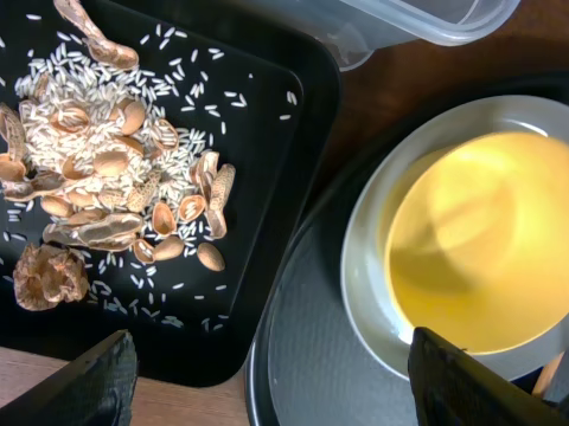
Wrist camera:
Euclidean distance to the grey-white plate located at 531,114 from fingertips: 0.210 m
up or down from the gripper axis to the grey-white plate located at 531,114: up
